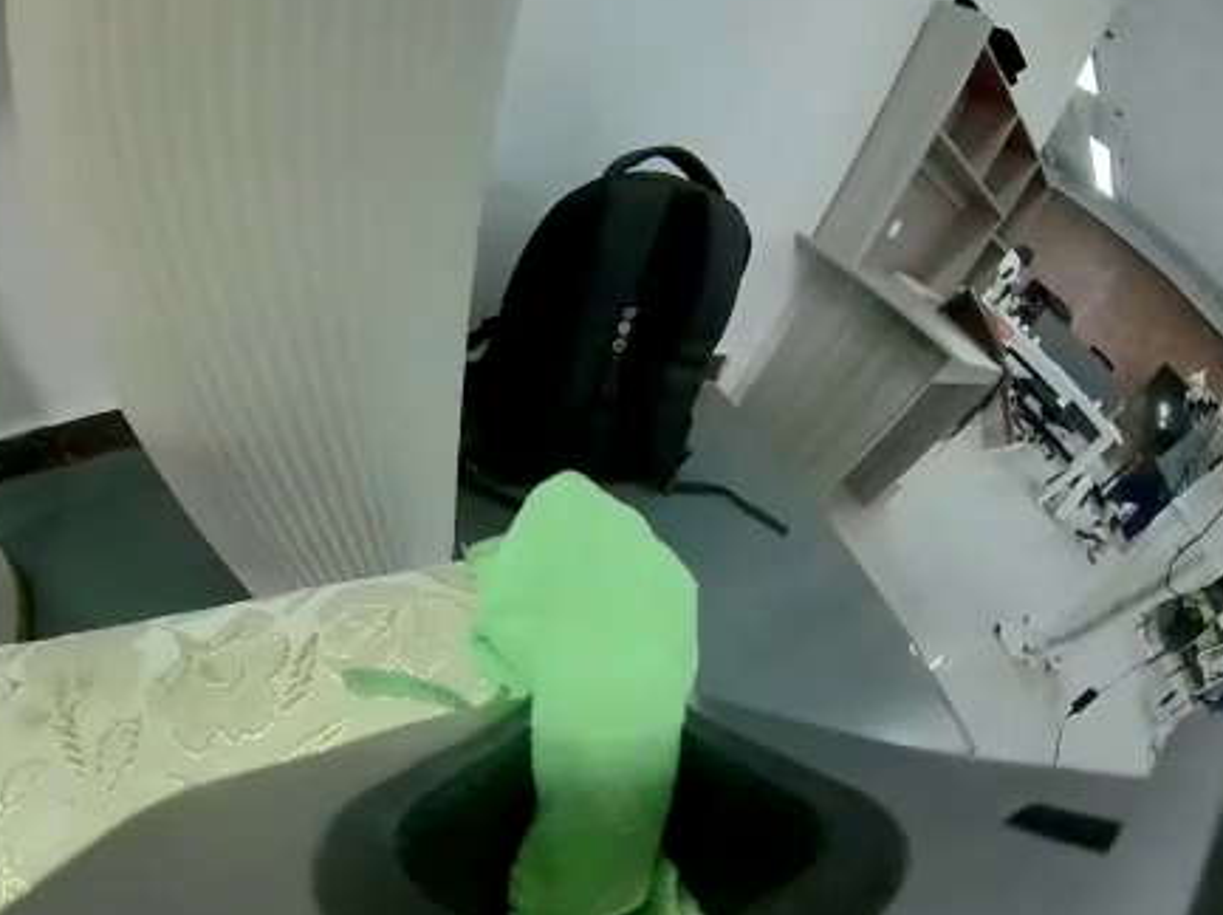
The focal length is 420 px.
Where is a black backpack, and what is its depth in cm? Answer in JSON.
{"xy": [605, 326], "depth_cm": 50.1}
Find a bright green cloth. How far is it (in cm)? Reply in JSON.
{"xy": [591, 622], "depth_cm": 9.9}
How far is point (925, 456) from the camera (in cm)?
130.6
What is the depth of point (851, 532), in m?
1.374
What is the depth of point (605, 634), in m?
0.098
